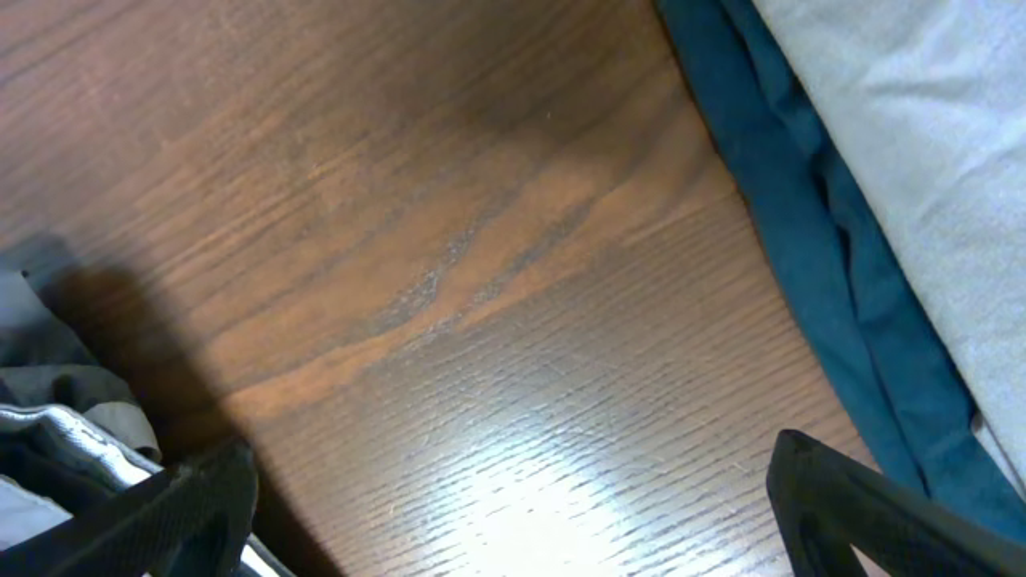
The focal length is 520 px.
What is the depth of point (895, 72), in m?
0.168
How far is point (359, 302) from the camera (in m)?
0.226
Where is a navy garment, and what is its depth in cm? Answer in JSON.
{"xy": [860, 318], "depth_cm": 19.3}
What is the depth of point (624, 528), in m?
0.215
